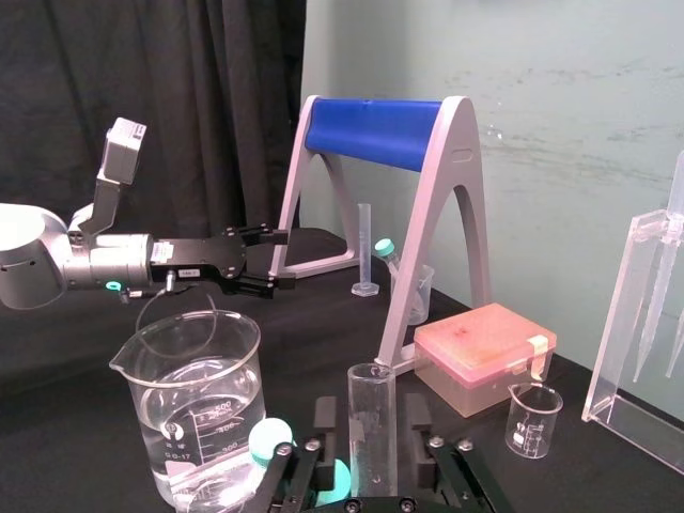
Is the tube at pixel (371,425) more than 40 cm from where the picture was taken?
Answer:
No.
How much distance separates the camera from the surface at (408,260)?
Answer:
41.1 cm.
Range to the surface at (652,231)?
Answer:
31.2 cm.
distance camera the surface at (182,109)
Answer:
110.2 cm.
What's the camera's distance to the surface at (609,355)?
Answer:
35.6 cm.
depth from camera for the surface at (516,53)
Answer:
72.7 cm.
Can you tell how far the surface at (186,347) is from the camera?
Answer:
32.6 cm.
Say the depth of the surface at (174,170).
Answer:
116.8 cm.
